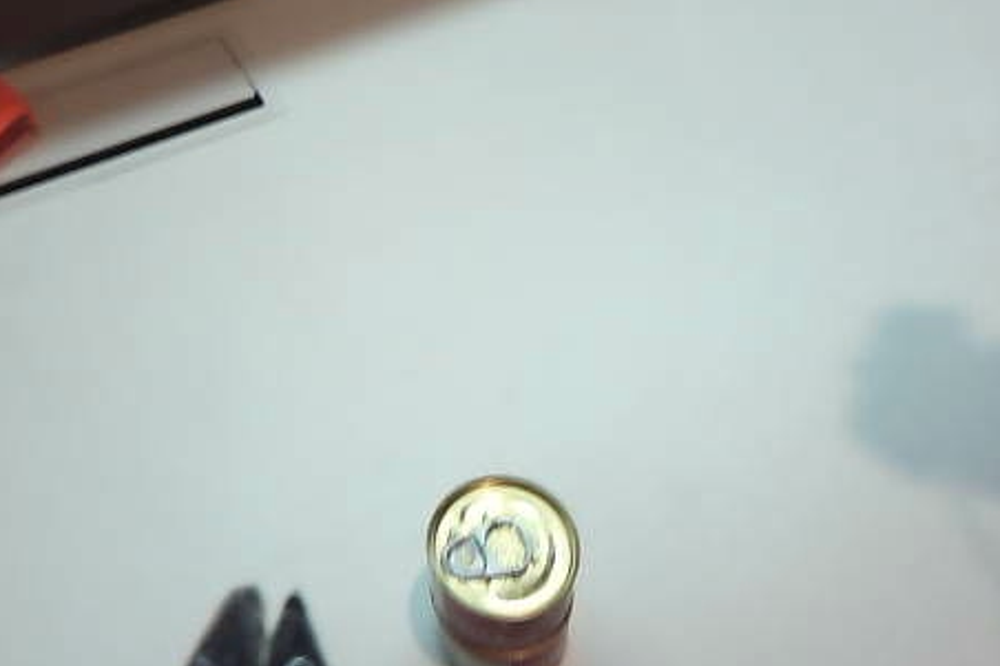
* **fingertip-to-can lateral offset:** right 5.7 cm
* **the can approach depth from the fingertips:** 20.0 cm
